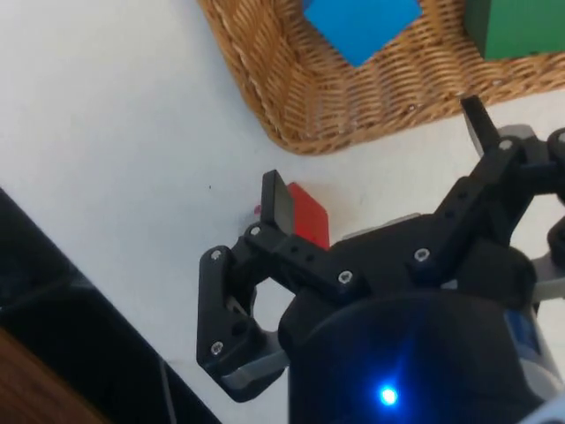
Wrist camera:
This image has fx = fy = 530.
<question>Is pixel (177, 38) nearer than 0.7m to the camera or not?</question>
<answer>yes</answer>
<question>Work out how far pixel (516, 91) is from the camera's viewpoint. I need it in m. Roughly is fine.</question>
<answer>0.35m</answer>
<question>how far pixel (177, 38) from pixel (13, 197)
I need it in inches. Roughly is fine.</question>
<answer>9in</answer>
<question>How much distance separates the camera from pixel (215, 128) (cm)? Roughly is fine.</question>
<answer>44cm</answer>
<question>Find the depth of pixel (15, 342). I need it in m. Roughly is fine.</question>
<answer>1.58m</answer>
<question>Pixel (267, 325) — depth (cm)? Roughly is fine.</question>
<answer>62cm</answer>
